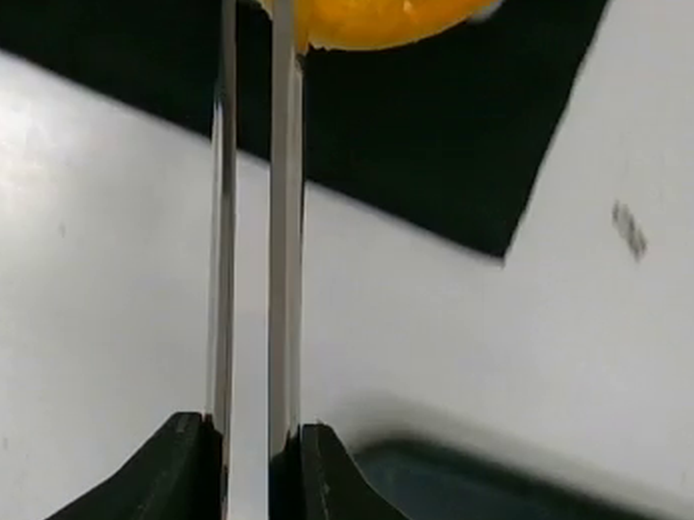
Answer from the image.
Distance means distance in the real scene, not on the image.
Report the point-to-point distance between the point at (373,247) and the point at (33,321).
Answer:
Approximately 6.3 in
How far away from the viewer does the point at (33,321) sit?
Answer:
Approximately 13.2 in
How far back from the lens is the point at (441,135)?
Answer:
Approximately 14.7 in
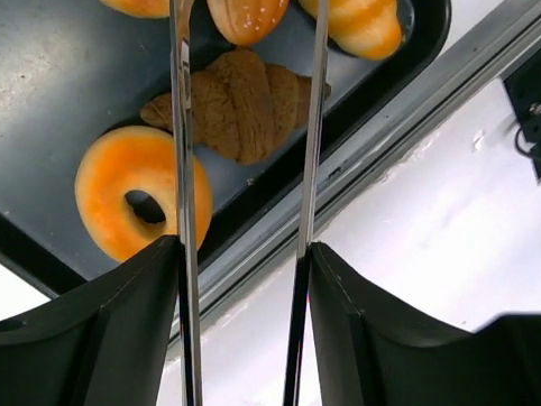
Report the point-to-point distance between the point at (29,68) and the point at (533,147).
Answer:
Approximately 16.1 in
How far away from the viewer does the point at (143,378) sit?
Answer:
Approximately 4.2 in
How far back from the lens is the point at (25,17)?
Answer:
Approximately 9.6 in
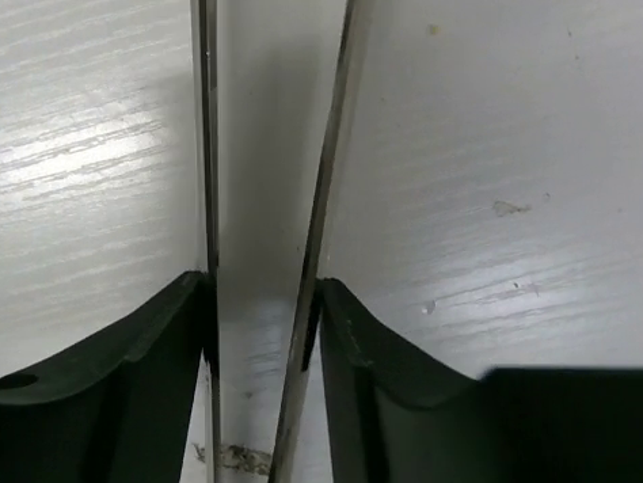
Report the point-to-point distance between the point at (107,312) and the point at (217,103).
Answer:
Approximately 2.7 in
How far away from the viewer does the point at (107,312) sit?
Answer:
Approximately 5.9 in
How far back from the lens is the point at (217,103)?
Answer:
Approximately 5.3 in
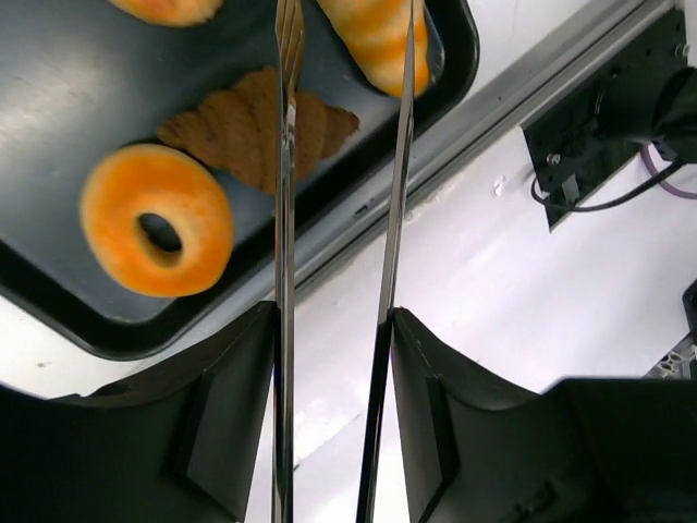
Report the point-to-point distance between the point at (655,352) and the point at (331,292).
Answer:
Approximately 22.8 in
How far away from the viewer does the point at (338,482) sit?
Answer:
Approximately 17.7 in
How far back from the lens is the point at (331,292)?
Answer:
Approximately 13.8 in
